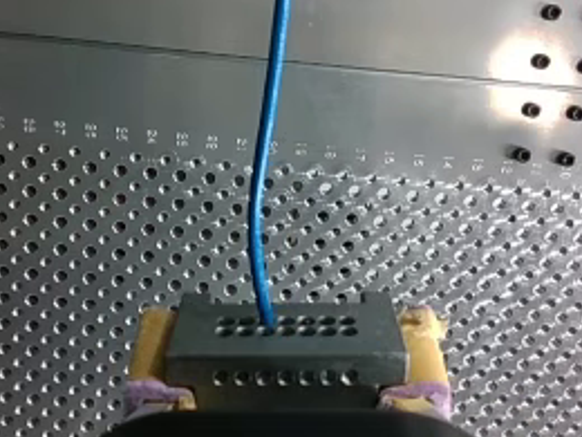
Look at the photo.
> Distance, the surface at (130, 225) to the surface at (211, 270)?
A. 0.065 m B. 0.138 m
A
> Please compute the straight-line distance between the surface at (39, 249) and the surface at (43, 5).
A. 0.163 m B. 0.320 m C. 0.042 m D. 0.083 m
A
> Give the depth of the surface at (43, 5) relative to the camera.
A. 0.426 m B. 0.764 m
A
> the depth at the surface at (433, 292)?
A. 0.490 m B. 0.263 m C. 0.915 m
A
> How far from the surface at (489, 296) is the surface at (513, 227)?
A. 0.021 m B. 0.054 m C. 0.034 m
B
> Please tell me the depth of the surface at (211, 270) as seen from the camera.
A. 1.221 m B. 0.765 m C. 0.480 m D. 0.301 m
C
> Let me know the depth of the surface at (39, 249).
A. 0.470 m B. 0.928 m
A
